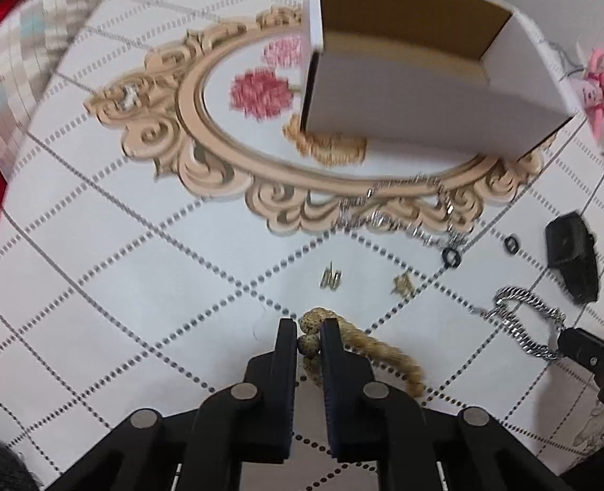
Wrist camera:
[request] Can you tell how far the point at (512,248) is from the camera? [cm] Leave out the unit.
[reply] 19.2
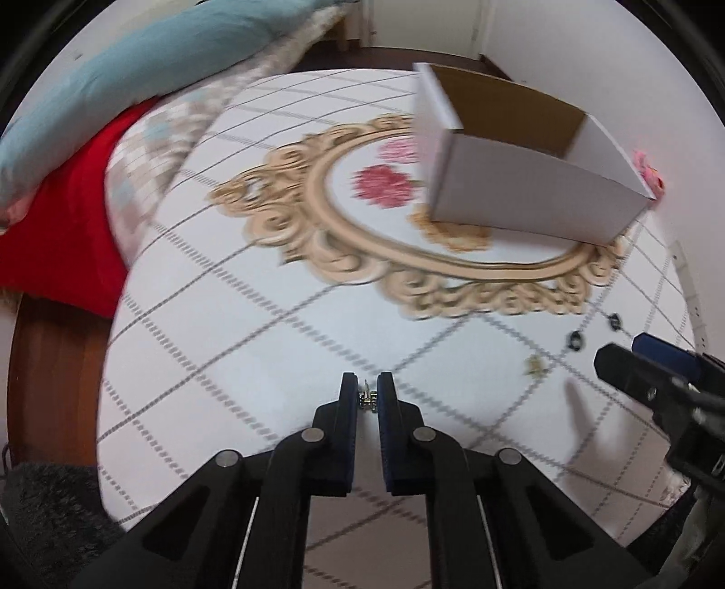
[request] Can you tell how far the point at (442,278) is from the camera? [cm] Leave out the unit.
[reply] 15.6
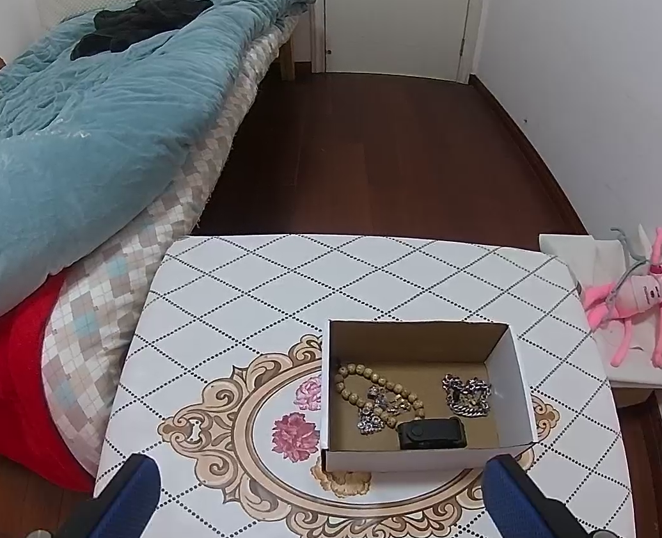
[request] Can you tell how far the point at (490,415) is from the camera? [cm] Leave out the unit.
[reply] 34.6
